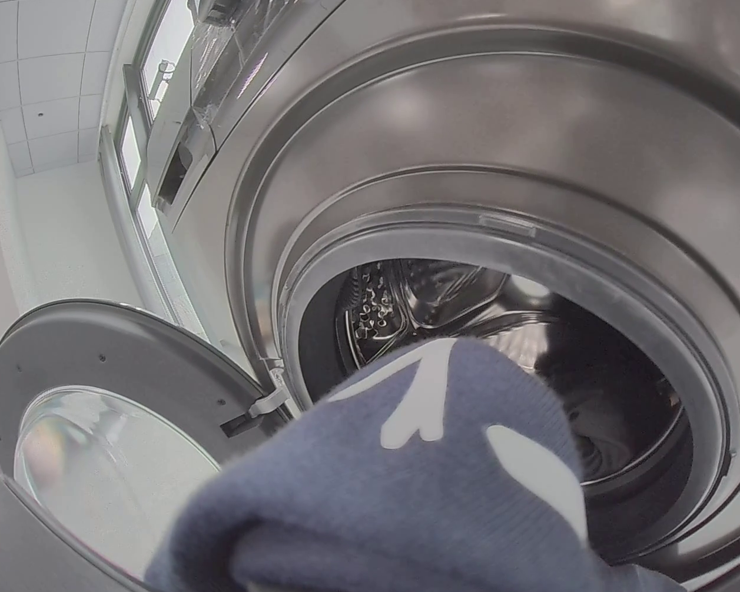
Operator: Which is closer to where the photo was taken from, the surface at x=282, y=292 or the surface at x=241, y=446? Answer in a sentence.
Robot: The closer one is the surface at x=282, y=292.
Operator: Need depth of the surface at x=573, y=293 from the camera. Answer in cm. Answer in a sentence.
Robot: It's roughly 10 centimetres from the lens.
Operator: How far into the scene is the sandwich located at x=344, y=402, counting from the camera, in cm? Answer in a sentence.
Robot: I can't spot any sandwich.
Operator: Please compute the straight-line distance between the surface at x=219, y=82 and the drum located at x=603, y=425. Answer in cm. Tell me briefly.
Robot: 42 centimetres or so.
